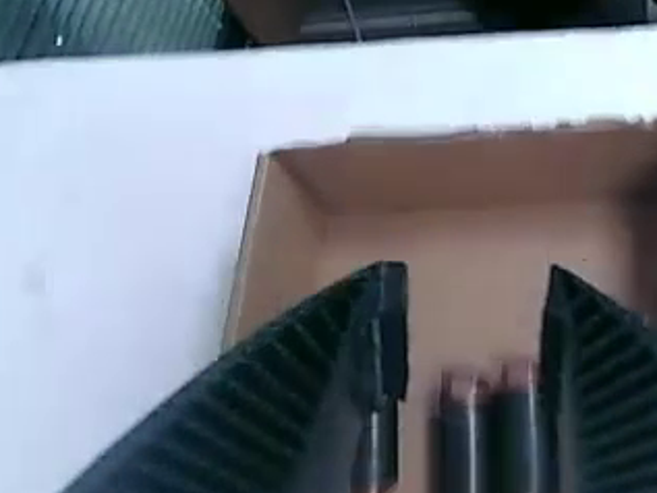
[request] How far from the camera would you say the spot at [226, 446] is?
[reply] 10.2 centimeters or so.
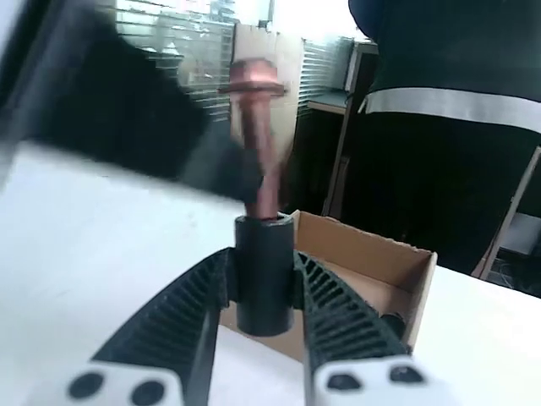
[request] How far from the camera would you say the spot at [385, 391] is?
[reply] 7.2 centimeters or so.
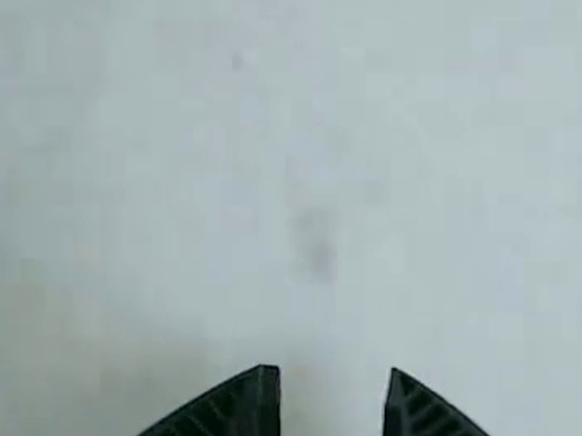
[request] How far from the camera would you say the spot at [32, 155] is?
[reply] 18.6 centimeters or so.
